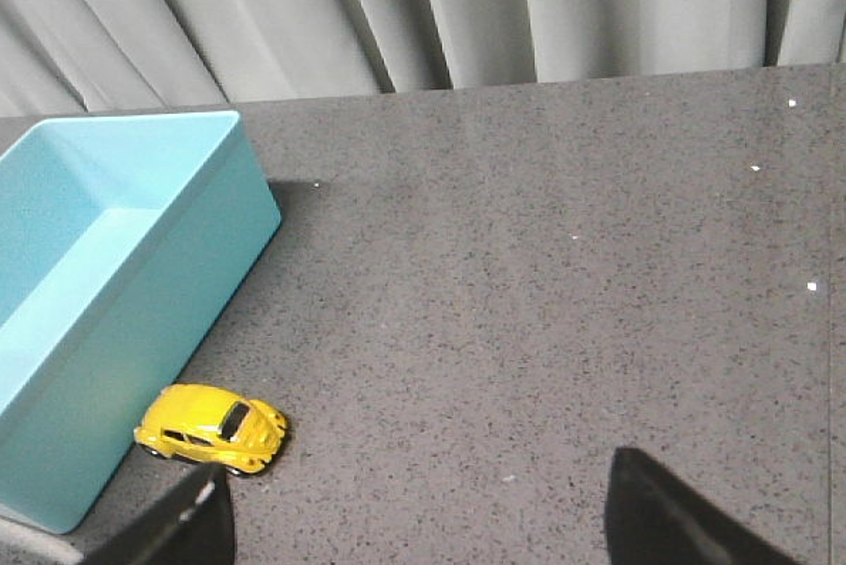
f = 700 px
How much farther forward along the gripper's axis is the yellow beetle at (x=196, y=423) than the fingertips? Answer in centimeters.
Roughly 28.0 cm.
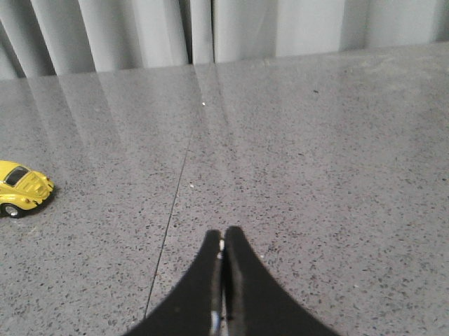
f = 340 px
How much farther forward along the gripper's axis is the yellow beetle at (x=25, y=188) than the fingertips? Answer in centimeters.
Roughly 18.7 cm.
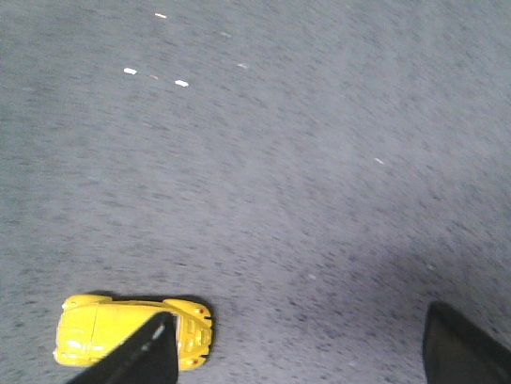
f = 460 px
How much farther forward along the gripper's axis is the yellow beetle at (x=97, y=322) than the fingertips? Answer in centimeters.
Roughly 16.1 cm.
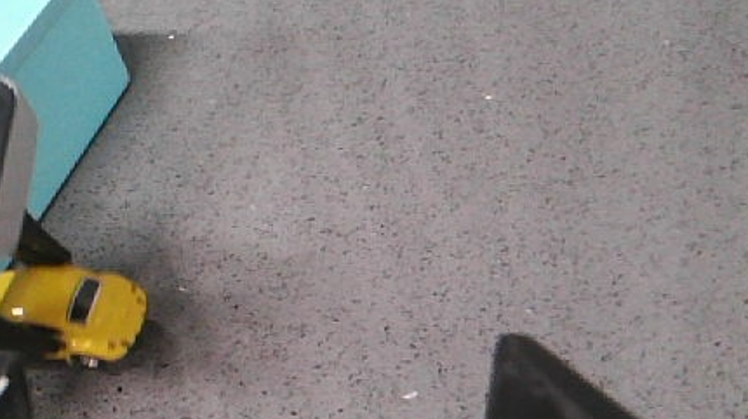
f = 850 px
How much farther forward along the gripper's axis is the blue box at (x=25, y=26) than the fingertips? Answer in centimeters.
Roughly 41.3 cm.
